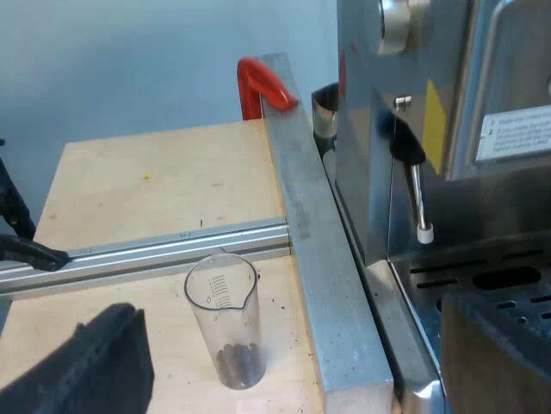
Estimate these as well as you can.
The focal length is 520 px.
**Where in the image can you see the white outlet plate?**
Not in the image.

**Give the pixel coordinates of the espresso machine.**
column 448, row 129

